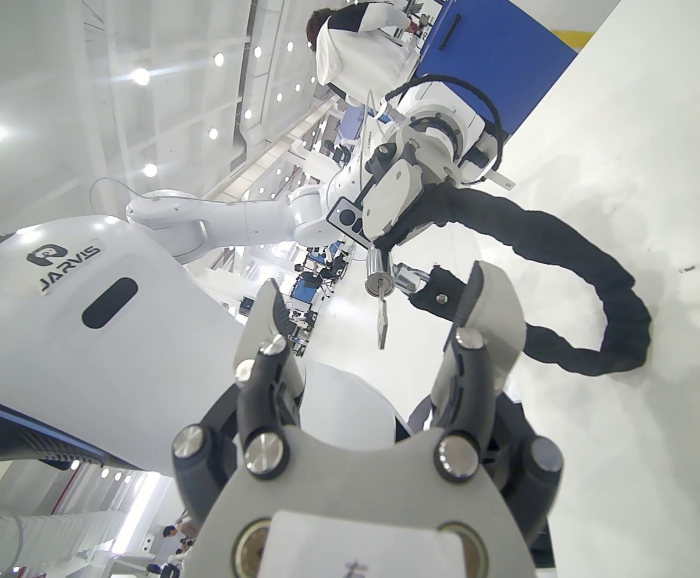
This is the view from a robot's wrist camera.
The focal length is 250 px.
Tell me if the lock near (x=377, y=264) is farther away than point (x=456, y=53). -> nope
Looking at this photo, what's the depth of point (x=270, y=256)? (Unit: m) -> approximately 4.713 m
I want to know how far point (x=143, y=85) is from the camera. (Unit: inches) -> approximately 108.3 in
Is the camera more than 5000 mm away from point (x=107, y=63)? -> nope
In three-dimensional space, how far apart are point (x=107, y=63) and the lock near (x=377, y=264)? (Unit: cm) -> approximately 389.6 cm
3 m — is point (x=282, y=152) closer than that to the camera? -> nope
